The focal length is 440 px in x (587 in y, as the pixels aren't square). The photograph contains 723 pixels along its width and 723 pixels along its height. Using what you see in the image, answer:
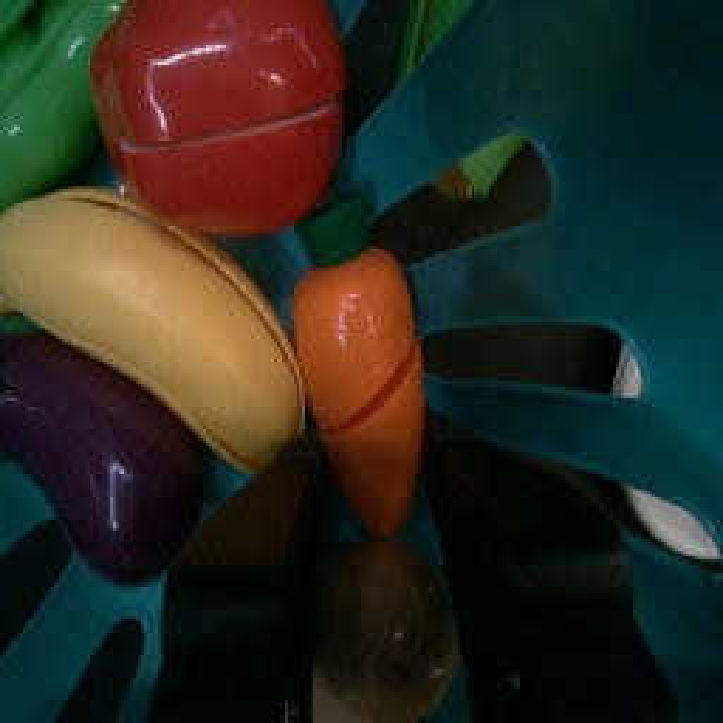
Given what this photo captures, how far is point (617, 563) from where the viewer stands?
72 millimetres

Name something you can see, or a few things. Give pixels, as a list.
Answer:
- red tomato (221,111)
- purple eggplant (91,481)
- carrot (362,385)
- yellow banana (165,312)

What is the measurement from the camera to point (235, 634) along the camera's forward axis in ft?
0.228

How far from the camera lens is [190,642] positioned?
0.069m
